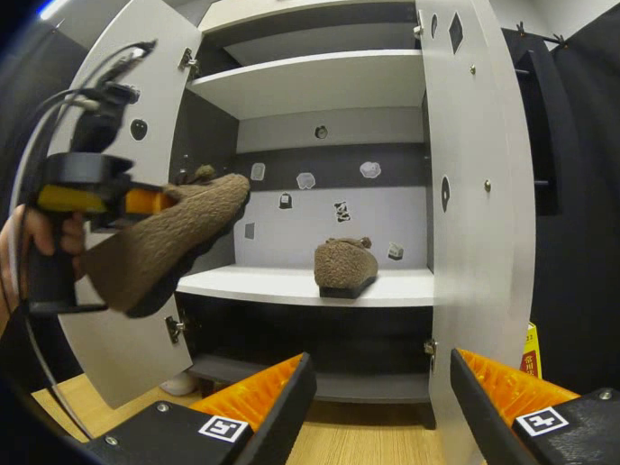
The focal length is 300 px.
Of the spot at (x=551, y=326) and the spot at (x=373, y=367), the camera is farther from the spot at (x=551, y=326).
From the lens, the dark bottom shelf seen at (x=347, y=385) is about 17.1 in away.
Looking through the camera, the spot at (x=342, y=131) is about 25.2 in away.
The depth of the spot at (x=327, y=79) is 18.9 in.
Of the two, the spot at (x=223, y=260) and the spot at (x=186, y=383), the one nearest the camera is the spot at (x=186, y=383).
The spot at (x=387, y=95) appears at a camera distance of 21.0 in.
